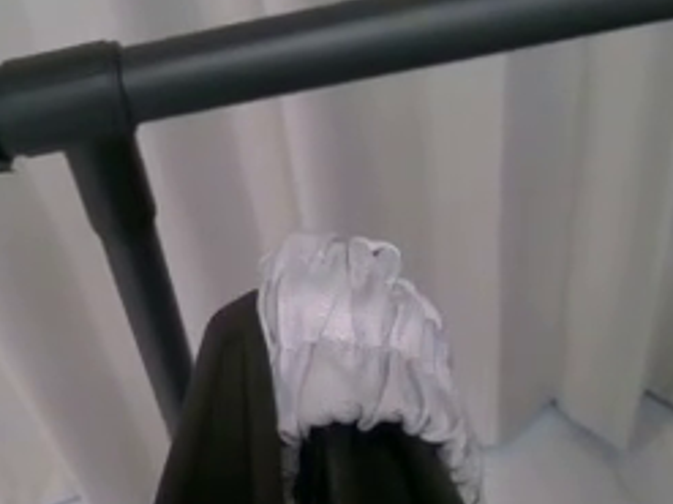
Depth of point (658, 281) from the viewer? No need to be exact. Say it as you would aloud.
One thousand two hundred two millimetres.
Can you estimate how far point (658, 281) is from point (508, 249)? No need to be exact. Say it as you would aloud.
Two hundred five millimetres.
What distance separates point (437, 216) from the camera? No need to be exact. Say it as you would aloud.
One thousand one hundred forty-two millimetres.
Can you tell me which is farther away, point (235, 151) or point (118, 390)?
Point (118, 390).
